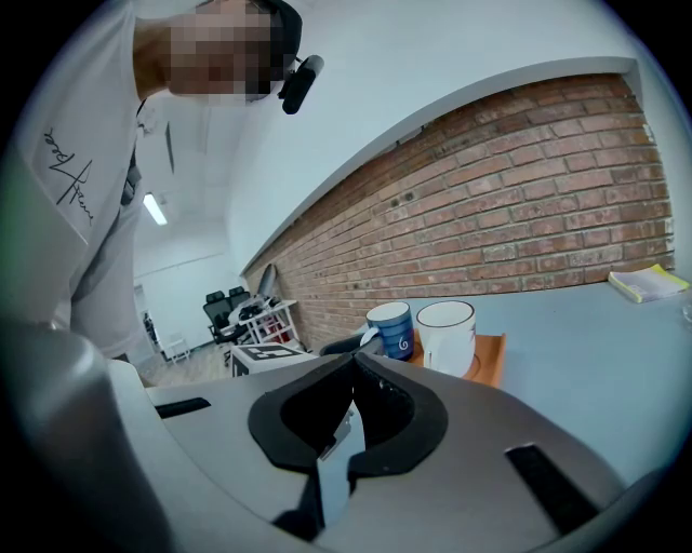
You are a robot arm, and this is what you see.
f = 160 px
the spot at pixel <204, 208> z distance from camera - 276.2 cm
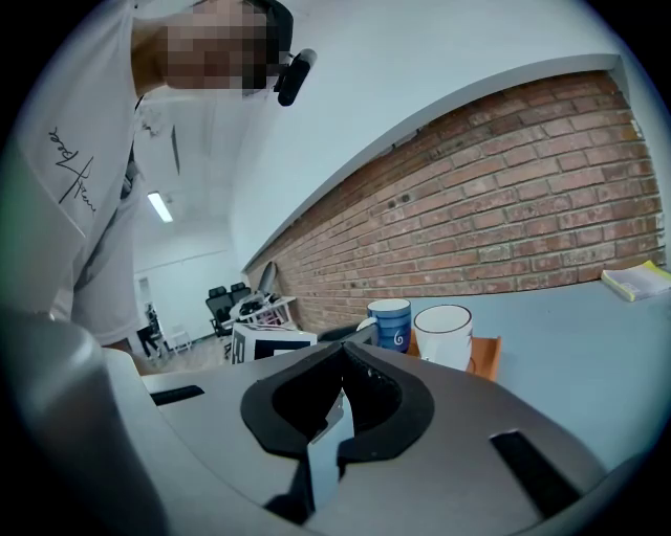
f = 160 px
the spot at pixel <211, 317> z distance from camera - 306.0 cm
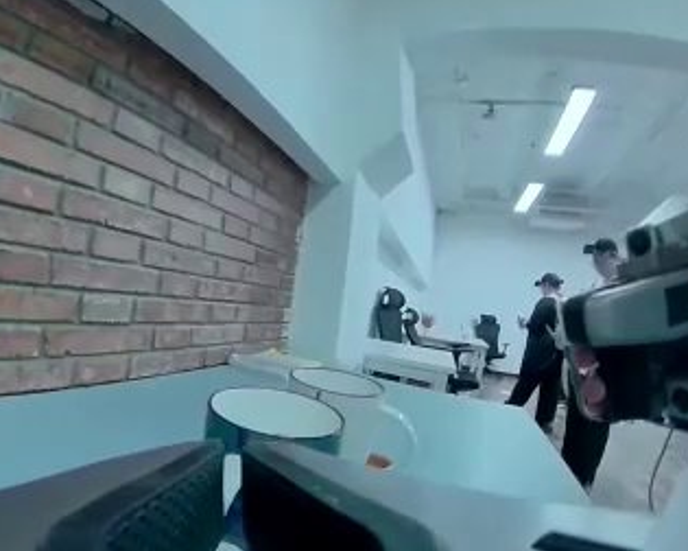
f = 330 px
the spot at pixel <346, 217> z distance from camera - 119.1 cm
